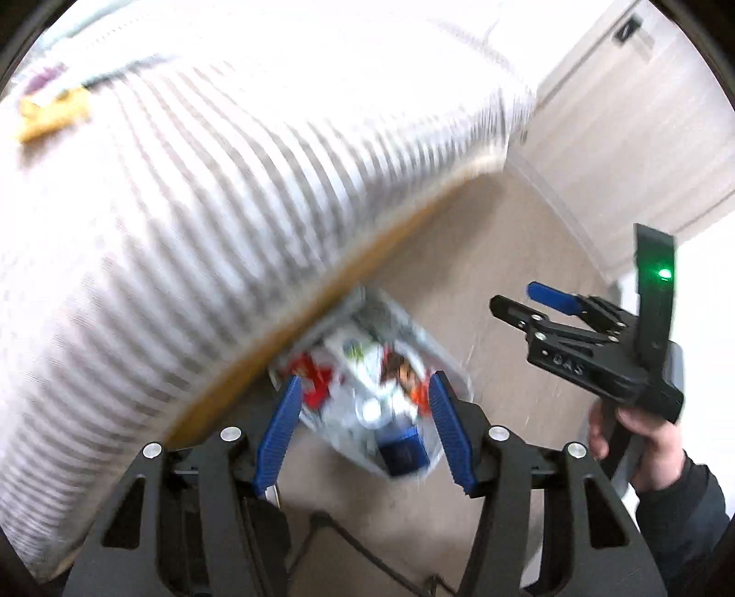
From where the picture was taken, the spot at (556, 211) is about 105.7 cm away.
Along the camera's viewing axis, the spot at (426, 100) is 18.5 cm out.
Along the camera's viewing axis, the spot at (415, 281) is 67.8 cm out.
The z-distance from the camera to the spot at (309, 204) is 13.8 cm.
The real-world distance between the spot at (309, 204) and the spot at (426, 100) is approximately 15.0 cm.
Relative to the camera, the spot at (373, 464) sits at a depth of 36.4 cm.
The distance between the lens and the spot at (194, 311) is 11.6 cm.
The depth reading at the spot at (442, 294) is 69.0 cm.
